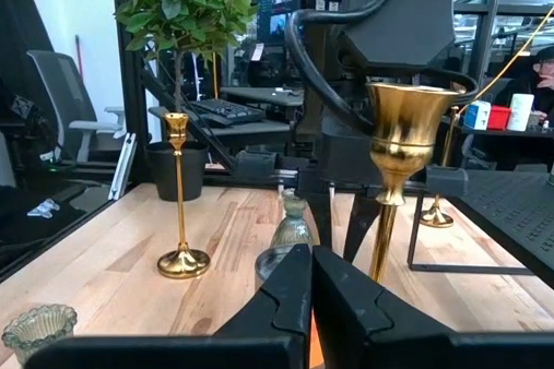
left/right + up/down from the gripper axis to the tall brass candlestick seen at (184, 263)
13.7 centimeters left, 18.1 centimeters down
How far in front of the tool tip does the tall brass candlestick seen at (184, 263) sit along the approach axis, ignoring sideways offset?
29.7 centimeters
